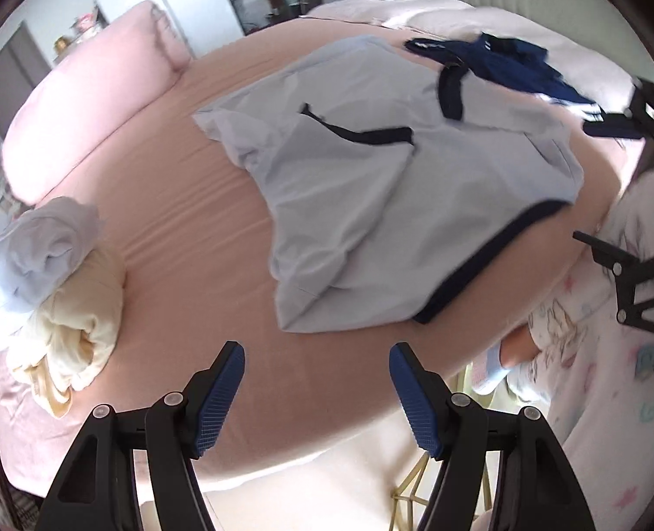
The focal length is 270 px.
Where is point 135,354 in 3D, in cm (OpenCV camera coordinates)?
(-16.9, 7.8, 18.2)

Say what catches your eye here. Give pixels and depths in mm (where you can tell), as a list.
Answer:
- pink bed [180, 248]: 225 mm
- pale blue T-shirt [363, 187]: 190 mm
- pink pillow [94, 100]
- navy garment [506, 61]

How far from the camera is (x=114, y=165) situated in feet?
1.386

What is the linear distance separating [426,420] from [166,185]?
0.361 m

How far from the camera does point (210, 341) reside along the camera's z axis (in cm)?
17.5

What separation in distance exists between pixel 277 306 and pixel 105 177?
0.550m

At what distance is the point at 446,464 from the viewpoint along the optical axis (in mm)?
48

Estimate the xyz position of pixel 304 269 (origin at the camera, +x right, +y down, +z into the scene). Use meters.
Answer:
(-0.014, 0.003, 0.173)

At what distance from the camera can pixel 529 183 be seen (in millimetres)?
164

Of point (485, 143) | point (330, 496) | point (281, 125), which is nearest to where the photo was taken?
point (485, 143)

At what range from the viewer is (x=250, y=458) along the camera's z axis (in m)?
0.132

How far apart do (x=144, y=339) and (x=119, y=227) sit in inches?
7.69

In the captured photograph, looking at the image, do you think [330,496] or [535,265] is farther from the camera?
[330,496]

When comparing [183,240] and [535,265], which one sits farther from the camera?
[183,240]

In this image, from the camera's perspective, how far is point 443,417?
65mm

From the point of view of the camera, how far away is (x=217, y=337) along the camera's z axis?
0.575ft

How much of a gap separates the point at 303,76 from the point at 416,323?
39.7cm

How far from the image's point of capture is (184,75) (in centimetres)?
69.8
